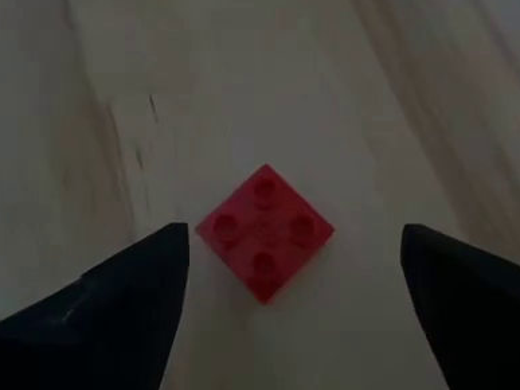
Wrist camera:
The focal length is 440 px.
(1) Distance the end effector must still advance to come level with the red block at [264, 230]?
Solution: 2 cm.
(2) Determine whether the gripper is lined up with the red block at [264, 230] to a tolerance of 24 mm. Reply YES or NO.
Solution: YES.
